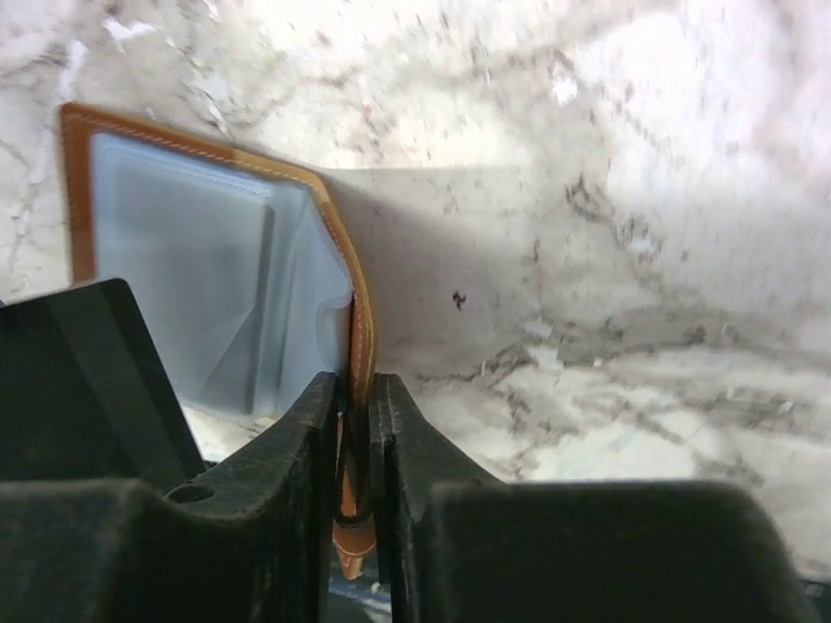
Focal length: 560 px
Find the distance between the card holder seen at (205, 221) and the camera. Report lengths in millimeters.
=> Approx. 182 millimeters.
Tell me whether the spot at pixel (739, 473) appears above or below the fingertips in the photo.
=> Below.
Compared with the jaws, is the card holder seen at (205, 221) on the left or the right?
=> Left.
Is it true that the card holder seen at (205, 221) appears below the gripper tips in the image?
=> No.
